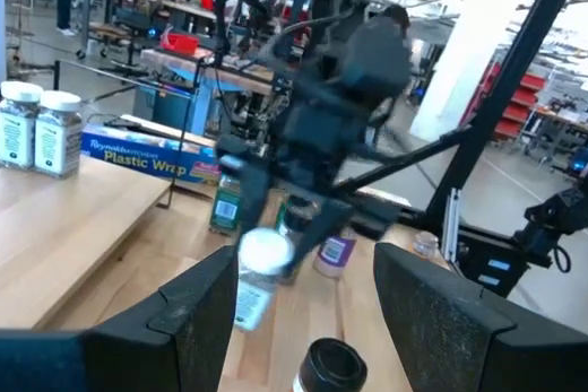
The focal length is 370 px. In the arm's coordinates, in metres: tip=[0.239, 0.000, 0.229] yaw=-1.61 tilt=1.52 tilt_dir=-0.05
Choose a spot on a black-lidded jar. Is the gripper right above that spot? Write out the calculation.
Black-lidded jar: pixel (333, 368)
Where the gripper would land: below the image
Gap right in the image ~ 0.072 m
Gap up in the image ~ 0.094 m
Image right, in the arm's axes = (cos(yaw), sin(yaw)) = (cos(-1.61), sin(-1.61)) = (-0.039, -0.999)
Image up, in the arm's axes = (-sin(yaw), cos(yaw)) = (0.999, -0.039)
Move = gap right * image right + gap up * image up = 0.072 * (-0.039, -0.999) + 0.094 * (0.999, -0.039) = (0.091, -0.076) m
Target = tip + move = (0.239, 0.000) + (0.091, -0.076) = (0.330, -0.076) m
Distance to move = sqrt(0.091**2 + (-0.076)**2) = 0.119 m
Lined up (within 0.02 m)? 0.119 >= 0.02, so no
